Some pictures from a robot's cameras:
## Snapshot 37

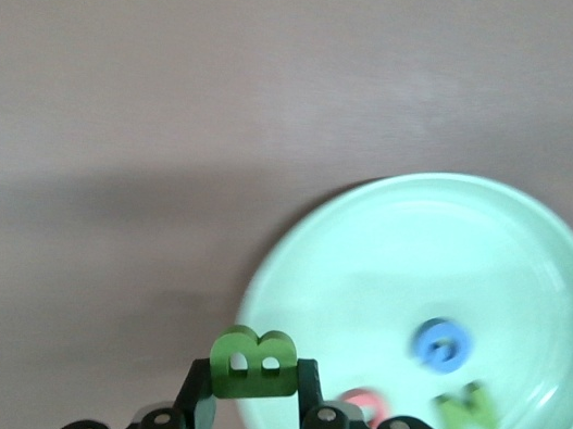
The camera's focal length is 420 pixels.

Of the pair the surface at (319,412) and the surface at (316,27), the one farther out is the surface at (316,27).
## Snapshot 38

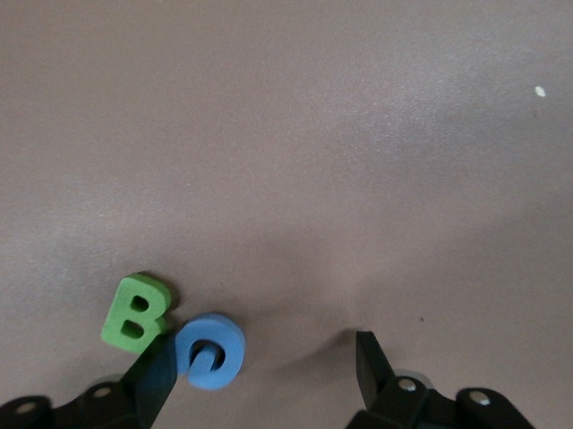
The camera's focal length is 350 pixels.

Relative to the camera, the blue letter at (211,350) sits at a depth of 0.149 meters.
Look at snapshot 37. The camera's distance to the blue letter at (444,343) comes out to 0.239 meters.
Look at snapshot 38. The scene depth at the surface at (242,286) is 0.154 meters.
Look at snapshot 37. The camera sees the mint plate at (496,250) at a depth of 0.235 meters.
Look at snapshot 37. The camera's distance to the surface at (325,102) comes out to 0.226 meters.
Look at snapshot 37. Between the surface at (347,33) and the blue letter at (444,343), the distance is 0.180 meters.
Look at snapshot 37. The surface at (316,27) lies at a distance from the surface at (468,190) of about 0.116 meters.
